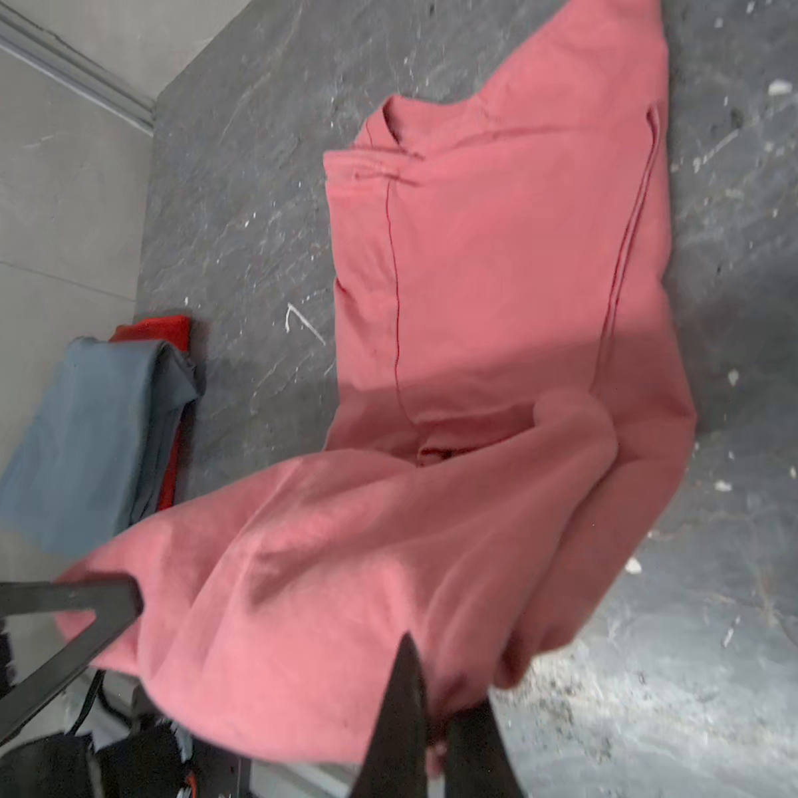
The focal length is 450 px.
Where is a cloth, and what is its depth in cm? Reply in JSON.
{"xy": [80, 483], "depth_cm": 45.6}
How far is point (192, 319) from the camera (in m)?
0.515
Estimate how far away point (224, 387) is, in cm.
45.7
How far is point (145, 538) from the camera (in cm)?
20.1
